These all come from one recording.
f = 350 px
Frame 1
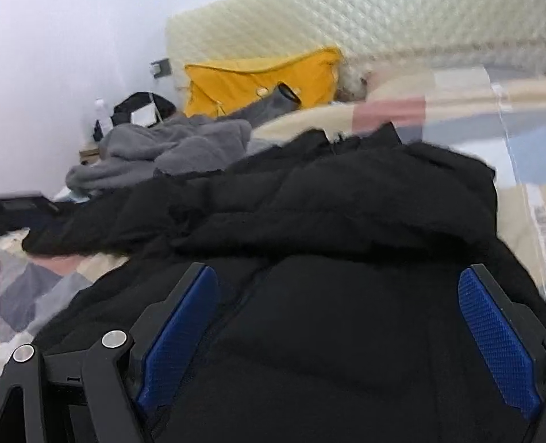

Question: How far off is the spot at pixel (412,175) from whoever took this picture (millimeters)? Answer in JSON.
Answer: {"answer_mm": 390}

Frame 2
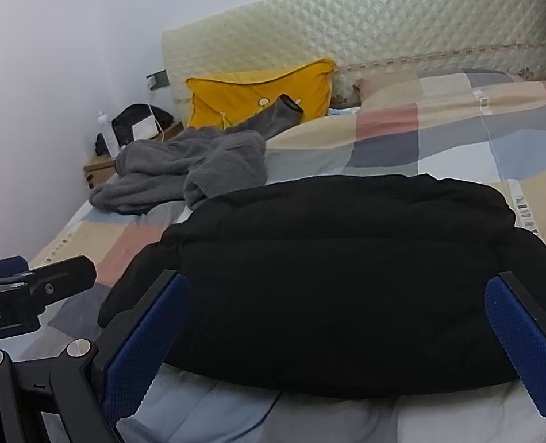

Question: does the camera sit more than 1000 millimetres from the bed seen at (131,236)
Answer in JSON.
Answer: {"answer": false}

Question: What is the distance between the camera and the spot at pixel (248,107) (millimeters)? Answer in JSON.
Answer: {"answer_mm": 1340}

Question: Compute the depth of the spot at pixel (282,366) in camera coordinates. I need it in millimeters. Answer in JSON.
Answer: {"answer_mm": 344}

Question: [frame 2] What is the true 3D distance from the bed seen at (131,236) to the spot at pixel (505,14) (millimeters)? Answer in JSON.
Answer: {"answer_mm": 1504}

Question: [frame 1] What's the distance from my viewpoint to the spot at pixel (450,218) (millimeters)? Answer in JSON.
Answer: {"answer_mm": 331}

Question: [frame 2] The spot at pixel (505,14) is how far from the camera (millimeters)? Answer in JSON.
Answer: {"answer_mm": 968}

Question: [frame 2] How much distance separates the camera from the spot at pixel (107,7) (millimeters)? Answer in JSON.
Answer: {"answer_mm": 1522}

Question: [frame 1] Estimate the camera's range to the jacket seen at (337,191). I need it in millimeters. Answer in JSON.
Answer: {"answer_mm": 400}

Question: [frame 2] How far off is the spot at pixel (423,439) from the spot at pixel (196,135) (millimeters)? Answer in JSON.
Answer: {"answer_mm": 1126}

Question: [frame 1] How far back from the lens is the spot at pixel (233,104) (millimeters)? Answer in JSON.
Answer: {"answer_mm": 1250}

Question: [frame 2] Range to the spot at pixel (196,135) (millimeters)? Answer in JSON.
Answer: {"answer_mm": 1196}

